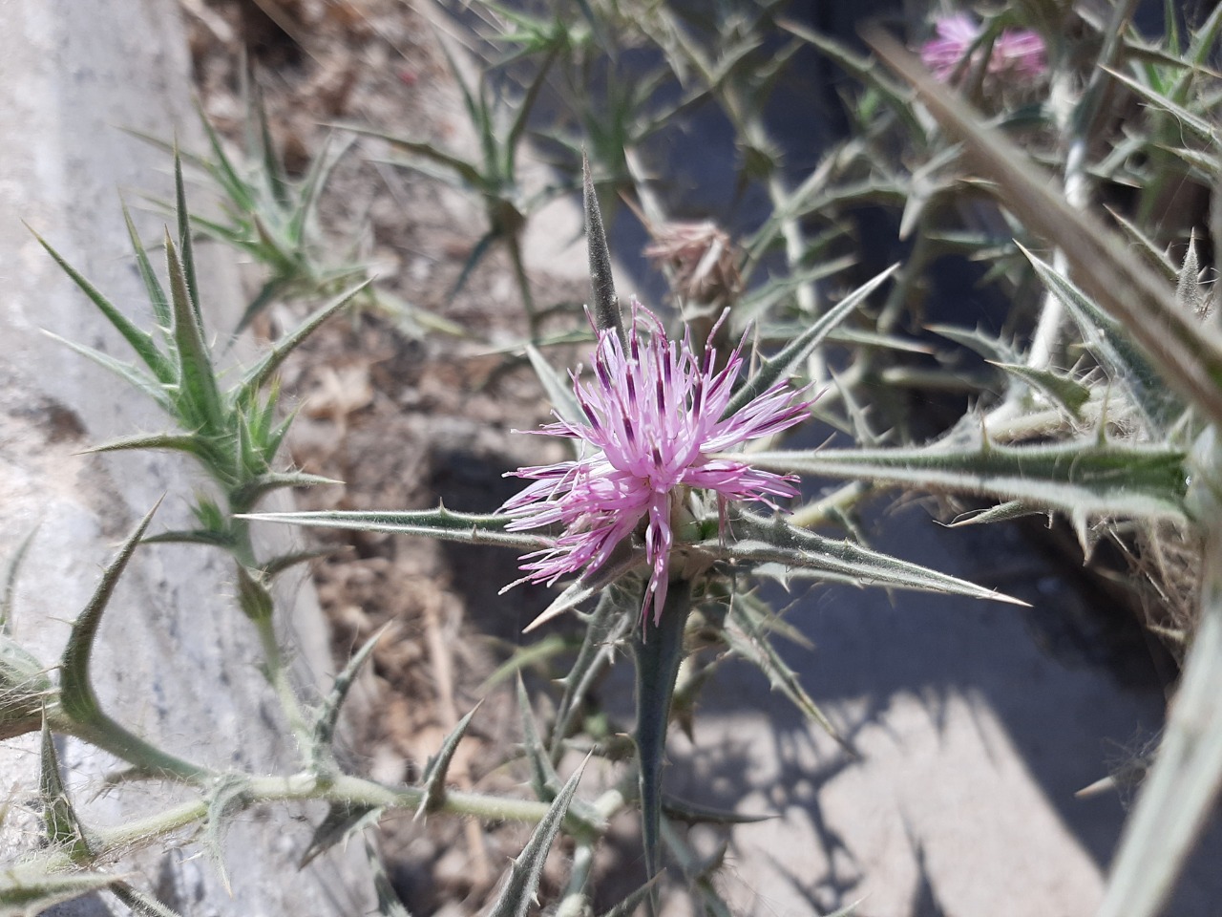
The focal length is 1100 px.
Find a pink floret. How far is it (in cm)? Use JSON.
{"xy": [645, 454], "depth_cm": 10.1}
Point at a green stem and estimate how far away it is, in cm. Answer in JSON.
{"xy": [283, 682], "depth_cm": 12.1}
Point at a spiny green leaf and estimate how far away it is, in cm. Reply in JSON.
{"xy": [1020, 472], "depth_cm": 8.2}
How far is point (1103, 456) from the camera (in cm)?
8.2
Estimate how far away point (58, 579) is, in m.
0.12
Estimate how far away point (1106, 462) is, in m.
0.08
